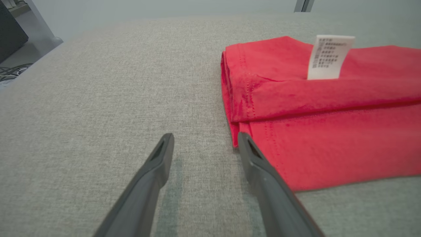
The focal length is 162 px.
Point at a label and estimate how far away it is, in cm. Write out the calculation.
Position in the image: (329, 57)
Opposite edges: (324, 79), (335, 35)
Size in the image = √((335 - 324)² + (79 - 35)²) = 45 px
Actual size ≈ 3.4 cm
Depth = focal length × actual size / size in the image = 162 × 3.4 / 45 = 12.2 cm
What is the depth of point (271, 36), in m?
0.224
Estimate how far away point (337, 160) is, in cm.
10.6
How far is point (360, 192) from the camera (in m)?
0.102
